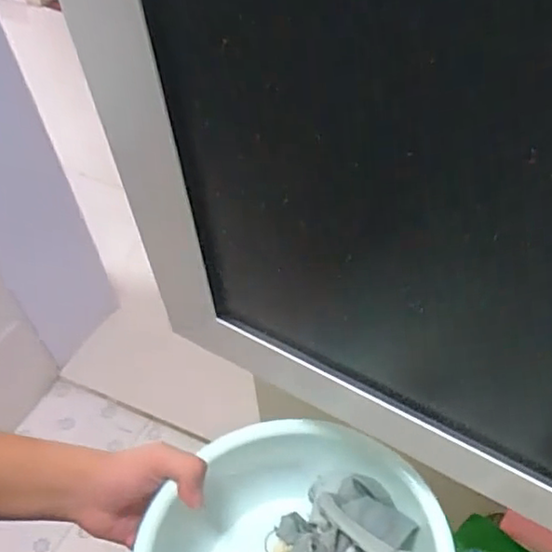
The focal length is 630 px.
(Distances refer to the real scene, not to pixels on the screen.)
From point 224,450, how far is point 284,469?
6.2cm

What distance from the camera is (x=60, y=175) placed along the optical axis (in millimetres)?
1643

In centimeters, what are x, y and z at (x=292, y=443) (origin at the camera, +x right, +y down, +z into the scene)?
(1.5, 14.1, 50.3)

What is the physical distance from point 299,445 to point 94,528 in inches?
6.70

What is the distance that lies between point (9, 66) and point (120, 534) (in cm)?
126.4

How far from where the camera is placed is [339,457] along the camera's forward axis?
50.4 centimetres

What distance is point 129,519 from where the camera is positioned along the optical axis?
48.2cm

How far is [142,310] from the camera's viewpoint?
1.966m

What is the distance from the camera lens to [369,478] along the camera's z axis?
511 mm

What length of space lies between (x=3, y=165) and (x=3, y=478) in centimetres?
124.4

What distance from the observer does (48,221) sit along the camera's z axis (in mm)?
1658

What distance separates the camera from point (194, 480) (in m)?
0.464

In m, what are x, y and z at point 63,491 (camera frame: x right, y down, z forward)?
(-0.159, 0.167, 0.481)

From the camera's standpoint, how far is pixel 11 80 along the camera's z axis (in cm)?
151.2

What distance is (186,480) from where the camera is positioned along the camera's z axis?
464 millimetres

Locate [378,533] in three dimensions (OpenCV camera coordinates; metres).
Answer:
(0.079, 0.201, 0.451)
